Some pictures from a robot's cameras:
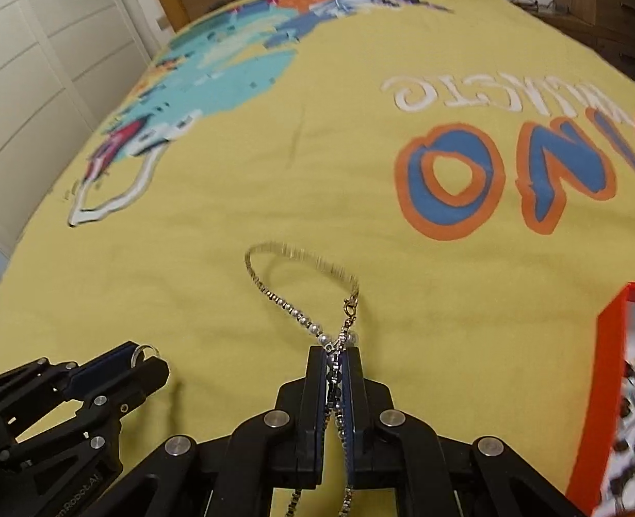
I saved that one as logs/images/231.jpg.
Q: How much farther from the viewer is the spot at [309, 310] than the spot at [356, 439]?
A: By about 108 millimeters.
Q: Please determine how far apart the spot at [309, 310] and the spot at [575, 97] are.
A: Roughly 354 millimeters in a straight line.
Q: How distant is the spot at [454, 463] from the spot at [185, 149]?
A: Roughly 397 millimeters in a straight line.
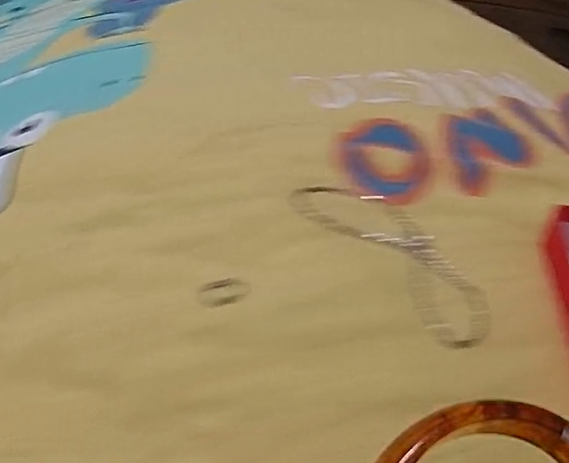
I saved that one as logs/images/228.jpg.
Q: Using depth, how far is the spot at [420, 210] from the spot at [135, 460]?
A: Looks like 250 millimeters.
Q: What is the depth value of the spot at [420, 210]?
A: The spot at [420, 210] sits about 349 millimeters away.
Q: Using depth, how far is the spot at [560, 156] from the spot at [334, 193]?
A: That's roughly 218 millimeters.
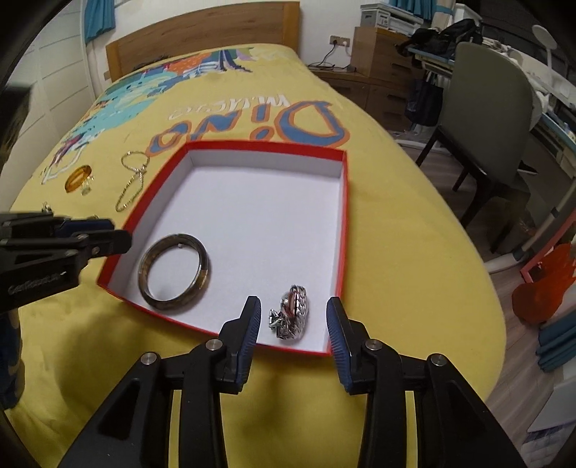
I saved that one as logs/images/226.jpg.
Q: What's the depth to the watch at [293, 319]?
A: Looks like 153 millimeters.
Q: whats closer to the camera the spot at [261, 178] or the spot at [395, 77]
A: The spot at [261, 178] is nearer the lens.
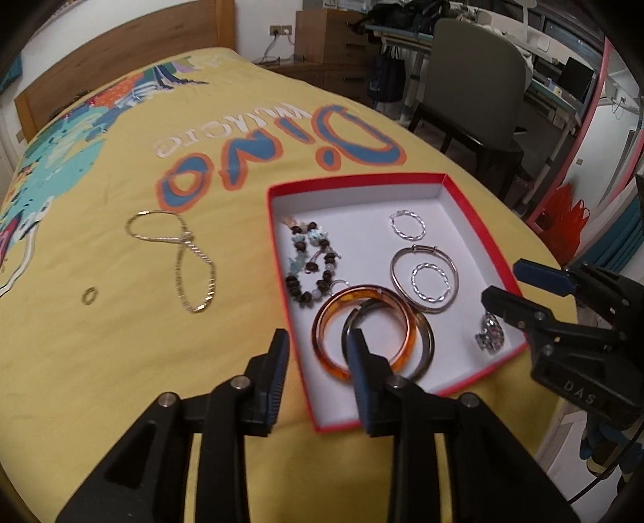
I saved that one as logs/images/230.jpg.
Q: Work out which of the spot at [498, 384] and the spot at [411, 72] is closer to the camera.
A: It's the spot at [498, 384].
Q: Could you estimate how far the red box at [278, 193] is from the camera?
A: The red box at [278, 193] sits about 223 millimeters away.
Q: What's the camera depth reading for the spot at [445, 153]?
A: Maybe 1300 millimeters.
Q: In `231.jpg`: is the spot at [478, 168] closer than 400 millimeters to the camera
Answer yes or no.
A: yes
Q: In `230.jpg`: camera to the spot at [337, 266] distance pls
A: Maybe 219 millimeters.
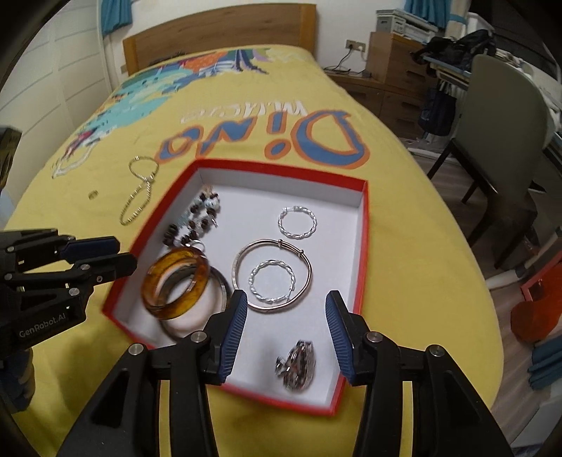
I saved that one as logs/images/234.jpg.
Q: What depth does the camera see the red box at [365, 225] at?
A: Its depth is about 179 millimeters.
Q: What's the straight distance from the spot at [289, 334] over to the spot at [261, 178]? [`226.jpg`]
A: Roughly 182 millimeters.
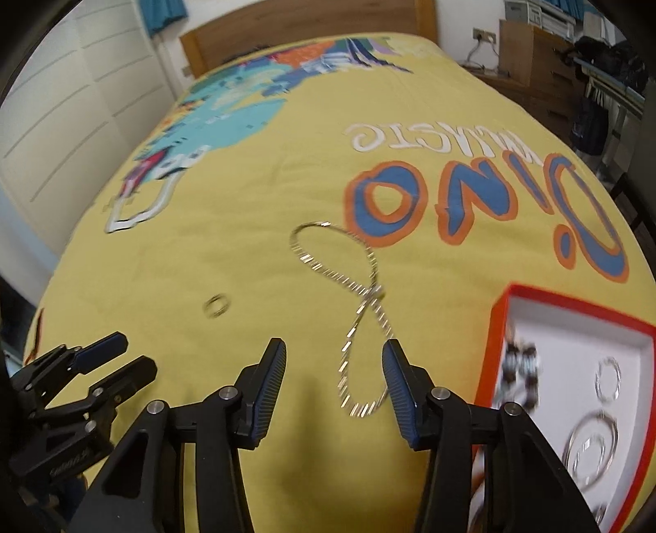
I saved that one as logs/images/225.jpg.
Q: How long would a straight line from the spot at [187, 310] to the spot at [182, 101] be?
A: They're about 1359 millimeters apart.
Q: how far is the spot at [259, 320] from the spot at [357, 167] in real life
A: Looks like 195 millimeters.
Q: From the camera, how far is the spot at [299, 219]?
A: Estimated at 235 millimeters.
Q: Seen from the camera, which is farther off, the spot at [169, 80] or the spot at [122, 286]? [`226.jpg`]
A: The spot at [169, 80] sits farther back.
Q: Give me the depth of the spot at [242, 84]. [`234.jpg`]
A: It's roughly 599 millimeters from the lens.
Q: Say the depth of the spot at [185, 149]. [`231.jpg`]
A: Around 352 millimeters.
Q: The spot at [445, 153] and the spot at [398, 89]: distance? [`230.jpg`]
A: Around 543 millimeters, point to point.
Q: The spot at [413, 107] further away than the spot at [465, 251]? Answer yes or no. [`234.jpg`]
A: yes
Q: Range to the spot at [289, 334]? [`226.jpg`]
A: It's 149 millimeters away.
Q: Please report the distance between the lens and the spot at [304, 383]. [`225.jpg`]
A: Depth: 158 millimeters.
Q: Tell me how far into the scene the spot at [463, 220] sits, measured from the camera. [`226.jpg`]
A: Its depth is about 661 millimeters.
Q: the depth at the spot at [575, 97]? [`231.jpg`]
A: 227 millimeters from the camera.
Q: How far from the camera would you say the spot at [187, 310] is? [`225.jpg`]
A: 208 millimeters or so.
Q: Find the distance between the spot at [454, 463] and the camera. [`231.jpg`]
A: The depth is 60 millimeters.
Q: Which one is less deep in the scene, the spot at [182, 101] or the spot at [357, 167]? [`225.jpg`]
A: It looks like the spot at [357, 167] is nearer.
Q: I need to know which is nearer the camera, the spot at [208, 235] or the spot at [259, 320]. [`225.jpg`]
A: Closer: the spot at [259, 320]
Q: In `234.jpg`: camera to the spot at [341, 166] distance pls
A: Somewhere near 278 millimeters.
